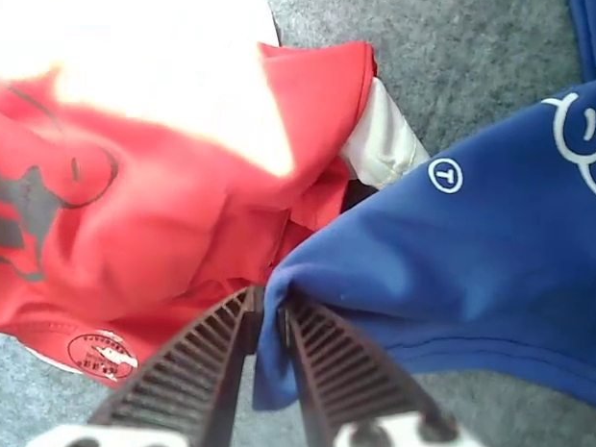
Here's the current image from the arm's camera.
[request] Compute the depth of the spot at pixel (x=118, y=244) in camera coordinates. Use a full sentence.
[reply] The picture puts the spot at pixel (x=118, y=244) at a depth of 15.1 centimeters.
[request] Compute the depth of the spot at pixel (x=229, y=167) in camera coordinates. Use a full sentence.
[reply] The picture puts the spot at pixel (x=229, y=167) at a depth of 14.6 centimeters.
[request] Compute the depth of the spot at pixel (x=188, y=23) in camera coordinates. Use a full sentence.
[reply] The picture puts the spot at pixel (x=188, y=23) at a depth of 19.3 centimeters.
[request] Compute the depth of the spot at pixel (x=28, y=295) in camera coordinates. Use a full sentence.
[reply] The picture puts the spot at pixel (x=28, y=295) at a depth of 19.5 centimeters.
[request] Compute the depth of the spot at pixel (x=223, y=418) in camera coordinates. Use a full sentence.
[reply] The picture puts the spot at pixel (x=223, y=418) at a depth of 9.2 centimeters.
